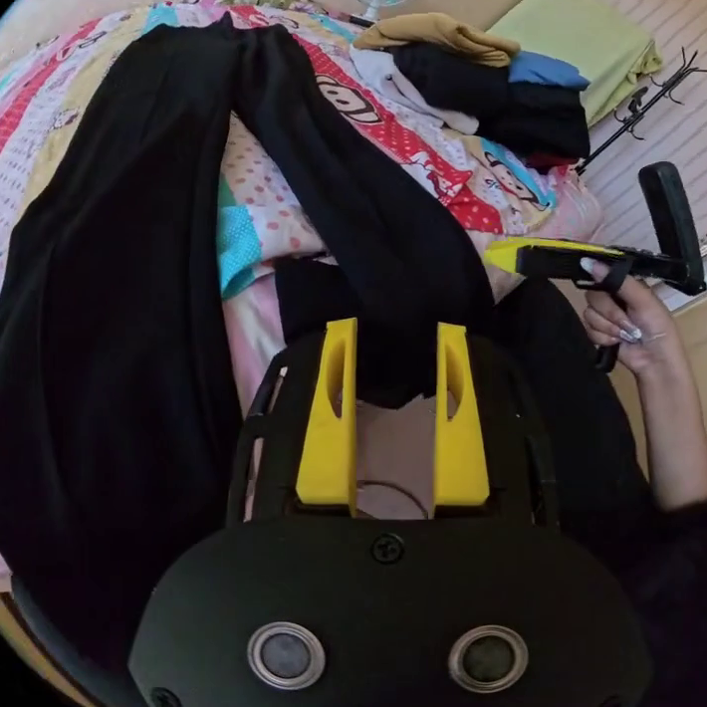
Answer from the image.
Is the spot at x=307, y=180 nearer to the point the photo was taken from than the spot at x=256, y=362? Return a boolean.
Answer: false
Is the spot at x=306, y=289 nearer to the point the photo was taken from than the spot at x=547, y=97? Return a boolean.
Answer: true
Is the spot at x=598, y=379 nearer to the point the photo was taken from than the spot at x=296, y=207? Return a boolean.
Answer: false
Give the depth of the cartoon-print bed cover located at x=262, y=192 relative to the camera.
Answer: about 219 millimetres
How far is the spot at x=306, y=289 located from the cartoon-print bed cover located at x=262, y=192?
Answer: about 111 millimetres
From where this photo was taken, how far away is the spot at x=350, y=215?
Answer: about 219 millimetres
